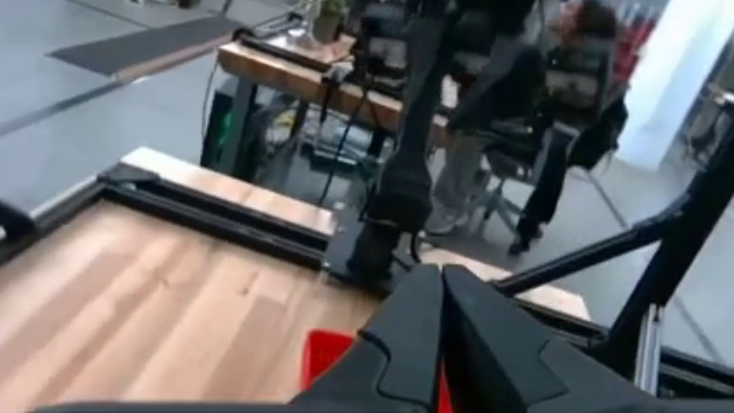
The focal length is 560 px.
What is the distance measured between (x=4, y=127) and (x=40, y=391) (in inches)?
101.28

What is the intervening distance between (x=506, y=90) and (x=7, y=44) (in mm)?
3889

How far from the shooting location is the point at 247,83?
1.76 meters

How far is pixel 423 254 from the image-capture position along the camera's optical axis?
809mm

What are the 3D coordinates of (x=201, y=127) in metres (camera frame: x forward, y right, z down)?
(3.220, -0.936, -0.452)

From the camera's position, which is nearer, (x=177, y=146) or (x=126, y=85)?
(x=177, y=146)

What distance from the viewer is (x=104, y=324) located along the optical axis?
556 millimetres

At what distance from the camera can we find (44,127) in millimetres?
2694

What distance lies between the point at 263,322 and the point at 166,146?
8.127 feet

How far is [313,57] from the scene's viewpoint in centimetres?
184.5

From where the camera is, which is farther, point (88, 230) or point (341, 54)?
point (341, 54)

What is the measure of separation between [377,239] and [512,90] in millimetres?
362

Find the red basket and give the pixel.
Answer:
(330,358)

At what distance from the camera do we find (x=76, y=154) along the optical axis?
8.414 feet

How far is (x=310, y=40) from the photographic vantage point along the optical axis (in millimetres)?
2049

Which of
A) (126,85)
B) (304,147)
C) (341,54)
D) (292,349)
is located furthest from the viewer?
(126,85)

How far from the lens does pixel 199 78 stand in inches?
153.81

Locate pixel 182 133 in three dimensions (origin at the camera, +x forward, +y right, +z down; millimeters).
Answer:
(3067, -993, -393)
